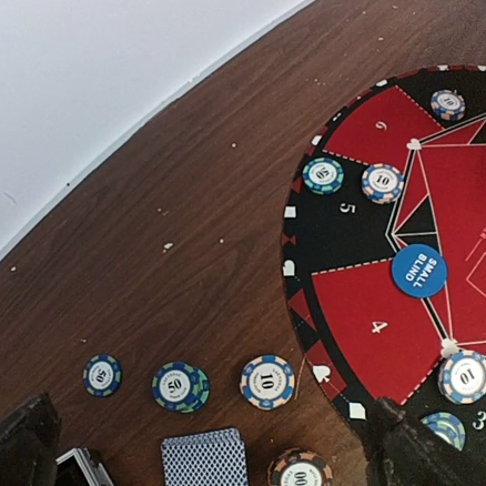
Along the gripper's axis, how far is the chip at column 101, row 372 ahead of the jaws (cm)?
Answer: 17.4 cm
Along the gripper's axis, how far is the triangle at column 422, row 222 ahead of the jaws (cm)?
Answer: 21.4 cm
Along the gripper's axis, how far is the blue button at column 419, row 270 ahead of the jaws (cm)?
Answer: 17.7 cm
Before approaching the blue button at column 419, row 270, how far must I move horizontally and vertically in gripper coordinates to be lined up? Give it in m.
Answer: right 0.175 m, then down 0.057 m
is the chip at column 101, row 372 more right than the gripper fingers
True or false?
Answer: false
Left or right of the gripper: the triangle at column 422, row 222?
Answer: right
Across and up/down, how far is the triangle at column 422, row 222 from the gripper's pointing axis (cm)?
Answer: right 19.0 cm, then down 2.9 cm
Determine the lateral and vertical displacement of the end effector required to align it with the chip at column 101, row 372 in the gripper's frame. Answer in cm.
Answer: left 10.0 cm, then down 16.4 cm
